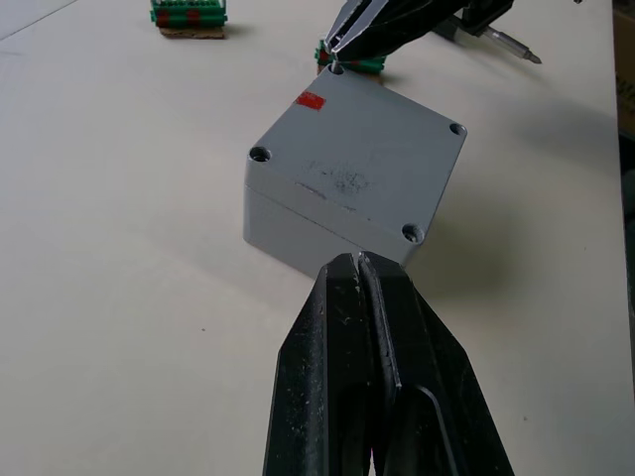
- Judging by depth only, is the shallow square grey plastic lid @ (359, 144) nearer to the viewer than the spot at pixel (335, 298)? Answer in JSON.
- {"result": false}
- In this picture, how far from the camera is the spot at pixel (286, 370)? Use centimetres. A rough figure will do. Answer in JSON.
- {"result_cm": 6}
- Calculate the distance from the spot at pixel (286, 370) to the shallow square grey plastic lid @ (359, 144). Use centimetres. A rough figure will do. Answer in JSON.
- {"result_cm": 11}
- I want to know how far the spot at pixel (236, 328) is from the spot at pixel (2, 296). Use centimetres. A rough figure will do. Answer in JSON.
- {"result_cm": 9}
